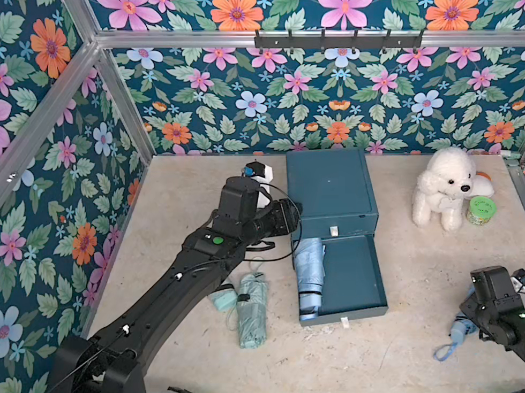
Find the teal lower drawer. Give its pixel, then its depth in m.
(353, 285), 0.877 m
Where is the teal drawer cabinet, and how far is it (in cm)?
(334, 191), 85.8 cm
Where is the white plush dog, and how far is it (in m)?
(441, 189), 0.961 m
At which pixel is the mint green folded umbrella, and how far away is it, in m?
(252, 289), 0.888 m
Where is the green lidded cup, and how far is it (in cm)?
(480, 209), 104.0 cm
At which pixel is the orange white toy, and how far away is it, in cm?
(482, 186), 109.3 cm
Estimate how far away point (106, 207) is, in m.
1.051
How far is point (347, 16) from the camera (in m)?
0.920
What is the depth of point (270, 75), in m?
1.047
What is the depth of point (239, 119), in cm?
115.9
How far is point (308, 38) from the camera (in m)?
0.934
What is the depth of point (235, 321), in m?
0.883
